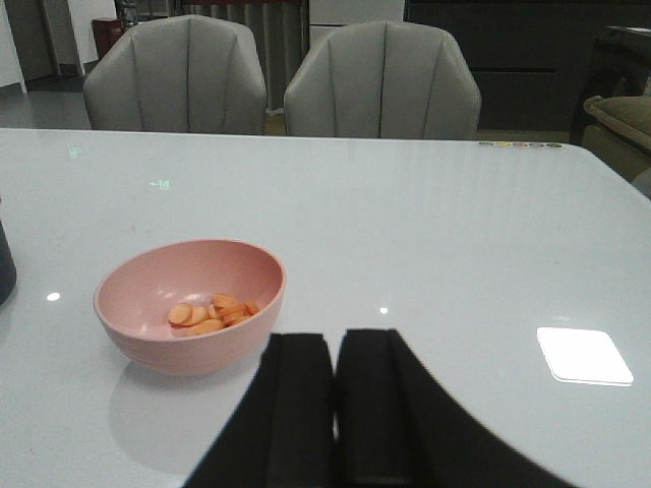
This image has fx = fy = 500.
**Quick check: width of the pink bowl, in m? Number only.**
0.123

